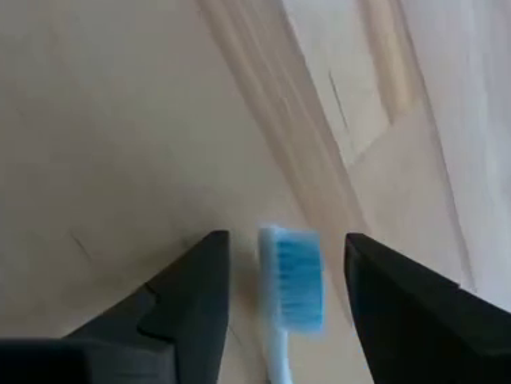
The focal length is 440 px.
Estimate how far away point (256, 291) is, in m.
0.121
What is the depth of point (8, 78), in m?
0.076
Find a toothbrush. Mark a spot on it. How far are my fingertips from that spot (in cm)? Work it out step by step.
Where the fingertips would meet: pixel (288, 249), depth ≈ 11.0 cm
Toothbrush: pixel (290, 258), depth ≈ 11.5 cm
Ahead = object depth − fingertip depth = 11.5 − 11.0 = 0.5 cm
Right of the fingertips ≈ 0.1 cm
Down from the fingertips ≈ 0.4 cm
Straight-line distance = √(ahead² + right² + down²) = √(0.5² + 0.1² + 0.4²) = 0.6 cm
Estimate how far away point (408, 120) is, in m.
0.152
